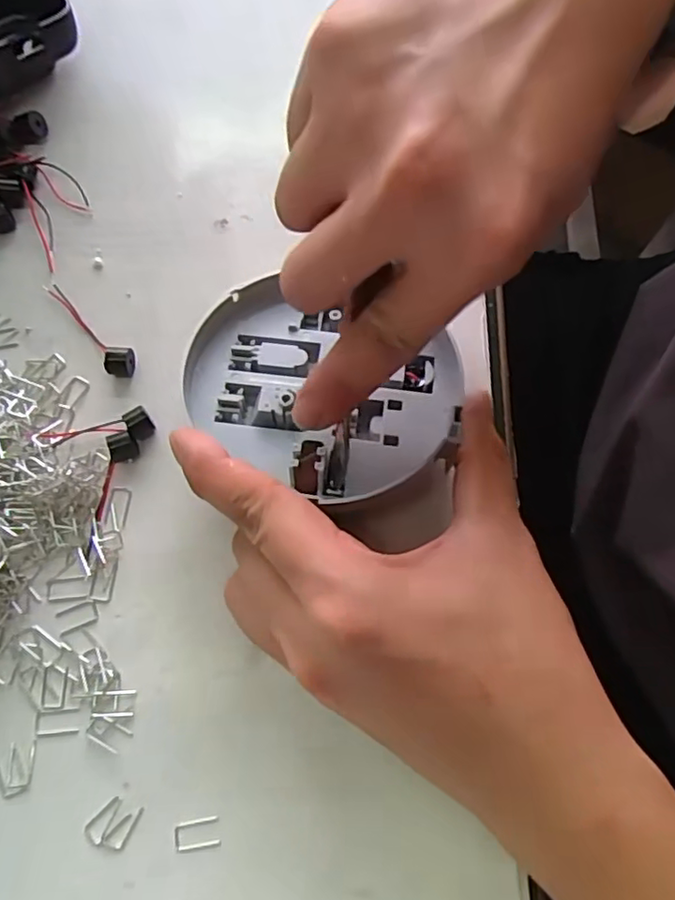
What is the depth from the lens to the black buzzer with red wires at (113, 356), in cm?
26.5
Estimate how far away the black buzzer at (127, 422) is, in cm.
25.1
